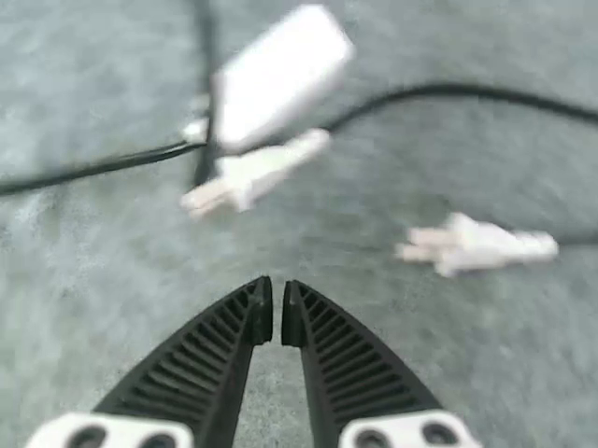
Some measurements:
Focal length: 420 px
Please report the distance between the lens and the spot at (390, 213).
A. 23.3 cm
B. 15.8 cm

B

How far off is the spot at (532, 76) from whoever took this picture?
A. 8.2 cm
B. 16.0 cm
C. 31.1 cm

B

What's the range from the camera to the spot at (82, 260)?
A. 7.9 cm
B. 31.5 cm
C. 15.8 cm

C

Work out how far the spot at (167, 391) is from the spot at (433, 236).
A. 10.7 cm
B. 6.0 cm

A

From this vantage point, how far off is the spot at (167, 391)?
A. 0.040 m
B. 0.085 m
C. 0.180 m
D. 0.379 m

B

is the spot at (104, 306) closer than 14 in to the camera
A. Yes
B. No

A

